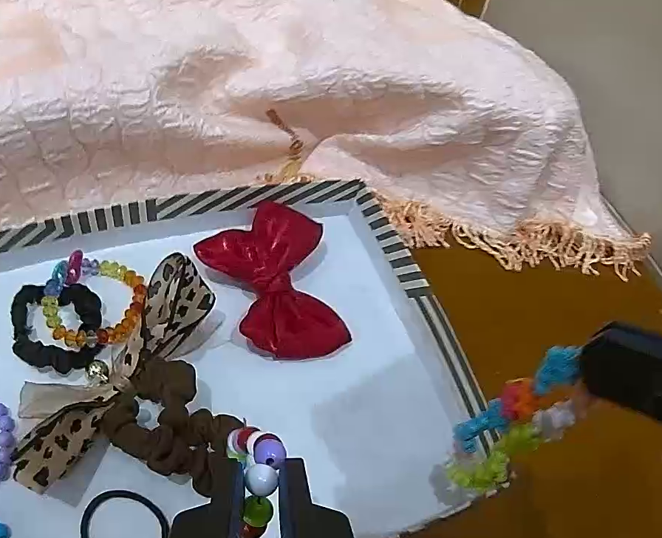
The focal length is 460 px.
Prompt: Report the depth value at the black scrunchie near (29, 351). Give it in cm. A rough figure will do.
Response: 21 cm.

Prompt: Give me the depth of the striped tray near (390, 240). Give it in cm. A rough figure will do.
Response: 30 cm.

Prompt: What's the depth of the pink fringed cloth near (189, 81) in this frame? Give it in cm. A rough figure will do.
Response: 29 cm.

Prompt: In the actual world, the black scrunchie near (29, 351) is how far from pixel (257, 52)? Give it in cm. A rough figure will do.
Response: 28 cm.

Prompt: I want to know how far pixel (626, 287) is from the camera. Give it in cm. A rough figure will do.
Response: 41 cm.

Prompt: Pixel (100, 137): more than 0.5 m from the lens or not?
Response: No.

